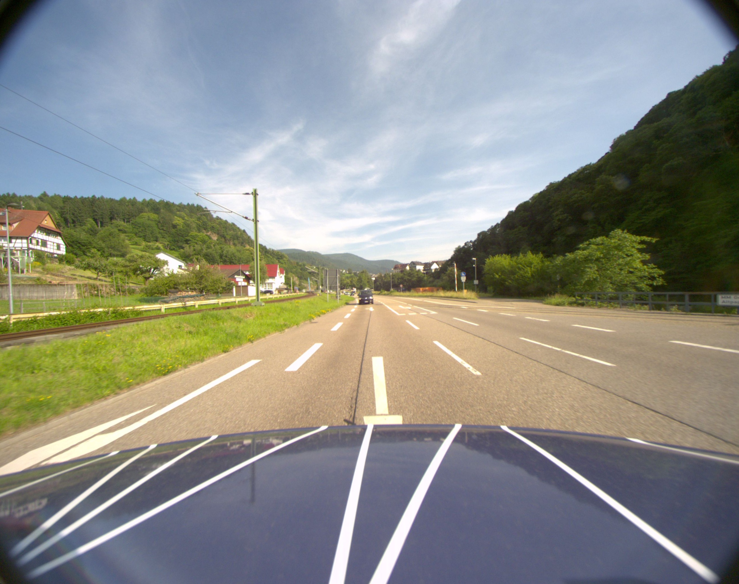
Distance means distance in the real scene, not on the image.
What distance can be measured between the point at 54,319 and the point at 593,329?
72.8ft

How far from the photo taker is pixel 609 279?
26.7 metres

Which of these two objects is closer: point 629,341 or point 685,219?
point 629,341

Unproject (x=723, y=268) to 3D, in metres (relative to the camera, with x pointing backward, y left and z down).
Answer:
(-52.09, -70.67, -5.28)

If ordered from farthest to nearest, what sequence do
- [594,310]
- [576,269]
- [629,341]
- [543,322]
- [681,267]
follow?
[681,267] > [576,269] > [594,310] > [543,322] > [629,341]

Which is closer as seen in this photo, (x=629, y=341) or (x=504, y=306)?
(x=629, y=341)

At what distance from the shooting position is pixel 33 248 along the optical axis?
5046cm

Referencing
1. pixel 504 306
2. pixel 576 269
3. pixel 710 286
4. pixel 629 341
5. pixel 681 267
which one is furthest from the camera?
pixel 681 267

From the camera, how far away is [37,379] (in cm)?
402

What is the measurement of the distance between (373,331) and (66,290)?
41.2m

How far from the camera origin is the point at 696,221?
6333 cm

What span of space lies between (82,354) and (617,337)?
1374 centimetres

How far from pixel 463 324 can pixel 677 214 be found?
364 ft

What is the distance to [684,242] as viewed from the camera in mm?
66539

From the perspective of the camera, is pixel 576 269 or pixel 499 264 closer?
pixel 576 269

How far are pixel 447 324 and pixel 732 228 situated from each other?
9148 cm

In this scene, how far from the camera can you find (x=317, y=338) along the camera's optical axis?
1028cm

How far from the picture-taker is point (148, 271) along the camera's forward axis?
50.4 meters

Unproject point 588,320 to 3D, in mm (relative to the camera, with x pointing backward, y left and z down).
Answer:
(-11887, -9980, 1186)

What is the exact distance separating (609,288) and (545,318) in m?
14.5

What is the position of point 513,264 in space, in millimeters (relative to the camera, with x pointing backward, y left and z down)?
(-40284, -22070, -4700)

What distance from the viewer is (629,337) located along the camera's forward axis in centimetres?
791

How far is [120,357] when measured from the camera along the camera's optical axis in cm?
557
